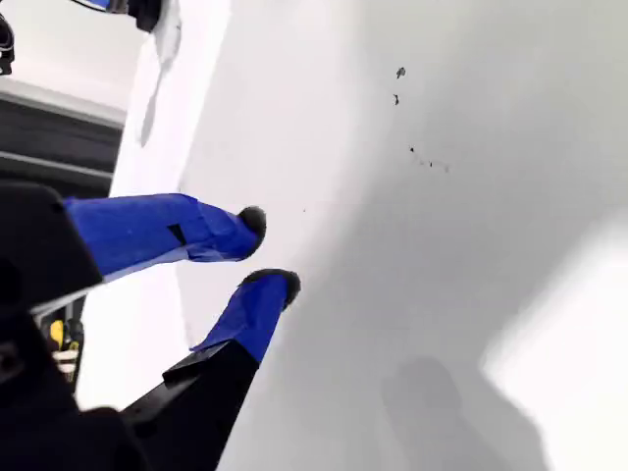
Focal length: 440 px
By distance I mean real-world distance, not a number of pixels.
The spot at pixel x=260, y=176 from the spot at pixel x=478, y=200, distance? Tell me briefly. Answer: It comes to 13.8 cm.
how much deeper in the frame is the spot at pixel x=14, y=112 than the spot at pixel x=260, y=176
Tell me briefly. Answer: It's 271.0 cm farther away.
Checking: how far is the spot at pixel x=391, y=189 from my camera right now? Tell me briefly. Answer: About 14.5 cm from the camera.
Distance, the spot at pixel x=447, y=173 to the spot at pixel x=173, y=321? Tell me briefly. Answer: 24.6 cm or so.
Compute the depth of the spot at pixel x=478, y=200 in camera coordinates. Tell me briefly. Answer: Maybe 11.7 cm.
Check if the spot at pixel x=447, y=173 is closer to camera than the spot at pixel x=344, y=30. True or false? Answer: true
